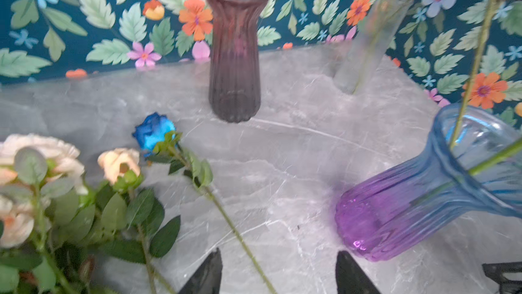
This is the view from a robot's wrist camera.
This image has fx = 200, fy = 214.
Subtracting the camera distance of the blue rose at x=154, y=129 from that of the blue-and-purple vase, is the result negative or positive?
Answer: negative
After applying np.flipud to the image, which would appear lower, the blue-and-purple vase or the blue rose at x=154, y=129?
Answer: the blue rose
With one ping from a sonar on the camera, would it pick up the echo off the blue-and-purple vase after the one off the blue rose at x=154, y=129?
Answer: no
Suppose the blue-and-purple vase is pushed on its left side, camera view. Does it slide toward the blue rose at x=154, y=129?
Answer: no
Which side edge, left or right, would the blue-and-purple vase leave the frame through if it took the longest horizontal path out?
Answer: left
